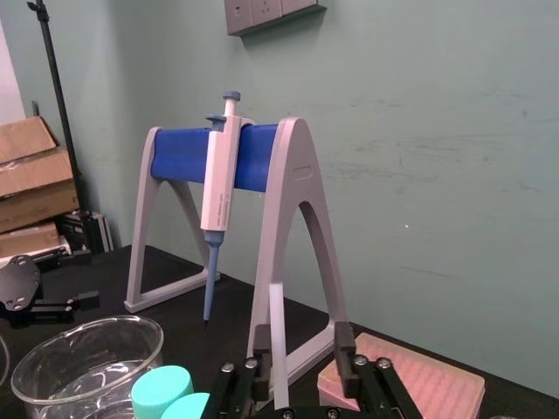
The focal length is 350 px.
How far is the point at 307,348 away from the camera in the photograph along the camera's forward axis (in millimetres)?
398

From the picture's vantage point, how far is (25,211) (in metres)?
1.54

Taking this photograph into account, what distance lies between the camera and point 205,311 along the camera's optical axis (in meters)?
0.38

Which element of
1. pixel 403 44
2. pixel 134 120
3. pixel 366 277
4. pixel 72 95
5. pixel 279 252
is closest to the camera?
pixel 279 252

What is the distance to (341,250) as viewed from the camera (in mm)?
792

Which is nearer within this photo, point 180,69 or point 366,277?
point 366,277

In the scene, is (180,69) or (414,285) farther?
(180,69)

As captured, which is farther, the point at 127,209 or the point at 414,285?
the point at 127,209

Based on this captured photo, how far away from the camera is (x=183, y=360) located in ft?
1.35

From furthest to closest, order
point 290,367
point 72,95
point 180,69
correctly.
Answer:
point 72,95 > point 180,69 > point 290,367

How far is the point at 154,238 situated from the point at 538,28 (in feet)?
4.32

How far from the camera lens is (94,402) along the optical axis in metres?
0.20

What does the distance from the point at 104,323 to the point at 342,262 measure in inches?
23.21

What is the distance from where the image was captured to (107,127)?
55.88 inches

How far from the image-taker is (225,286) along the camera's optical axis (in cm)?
59.4

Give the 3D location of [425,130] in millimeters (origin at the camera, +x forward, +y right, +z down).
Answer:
(613, 256, -152)

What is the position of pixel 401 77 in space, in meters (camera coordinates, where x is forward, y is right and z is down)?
(0.619, 0.214, -0.250)

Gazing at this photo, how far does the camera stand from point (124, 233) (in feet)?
5.13

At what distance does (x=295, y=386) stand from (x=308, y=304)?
0.53 meters

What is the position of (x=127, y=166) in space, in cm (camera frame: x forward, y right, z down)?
(137.9, -62.4, -19.6)

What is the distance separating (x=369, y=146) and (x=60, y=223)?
5.287 ft

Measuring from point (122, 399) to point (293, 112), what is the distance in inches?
27.03

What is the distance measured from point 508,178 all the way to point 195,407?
572mm
